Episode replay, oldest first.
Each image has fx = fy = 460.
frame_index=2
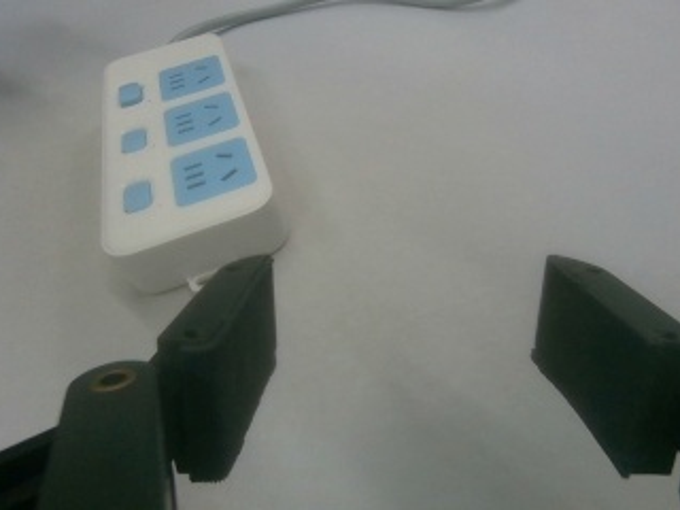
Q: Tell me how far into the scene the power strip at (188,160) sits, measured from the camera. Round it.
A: 21 centimetres
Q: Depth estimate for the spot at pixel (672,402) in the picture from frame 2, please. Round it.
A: 7 centimetres
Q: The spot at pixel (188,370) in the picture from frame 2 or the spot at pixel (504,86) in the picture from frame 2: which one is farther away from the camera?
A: the spot at pixel (504,86) in the picture from frame 2
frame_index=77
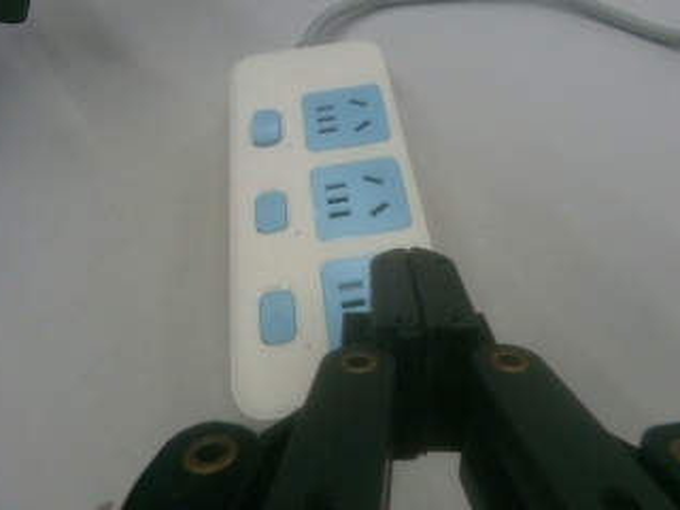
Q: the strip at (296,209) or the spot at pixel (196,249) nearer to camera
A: the strip at (296,209)
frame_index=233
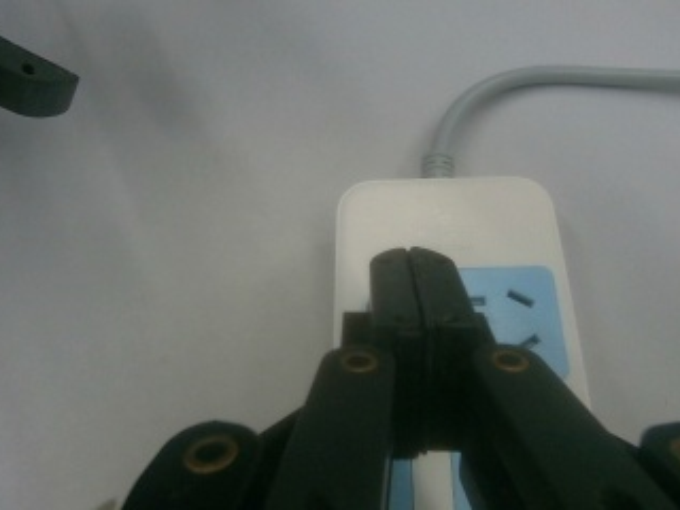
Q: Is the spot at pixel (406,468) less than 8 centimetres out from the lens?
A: nope
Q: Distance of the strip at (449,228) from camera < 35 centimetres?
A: yep
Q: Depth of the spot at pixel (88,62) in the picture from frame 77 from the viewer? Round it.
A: 27 centimetres
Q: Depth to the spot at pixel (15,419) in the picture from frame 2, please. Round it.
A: 18 centimetres
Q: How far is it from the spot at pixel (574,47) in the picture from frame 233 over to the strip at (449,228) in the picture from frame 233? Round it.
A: 13 centimetres
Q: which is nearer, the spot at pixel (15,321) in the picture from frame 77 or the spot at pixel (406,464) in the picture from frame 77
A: the spot at pixel (406,464) in the picture from frame 77
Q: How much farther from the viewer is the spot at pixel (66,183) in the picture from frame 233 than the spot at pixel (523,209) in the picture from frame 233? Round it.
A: 6 centimetres
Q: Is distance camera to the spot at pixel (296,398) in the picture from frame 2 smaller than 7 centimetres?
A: nope
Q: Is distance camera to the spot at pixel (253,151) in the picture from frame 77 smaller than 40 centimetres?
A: yep
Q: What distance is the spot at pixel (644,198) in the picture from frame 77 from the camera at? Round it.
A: 19 centimetres
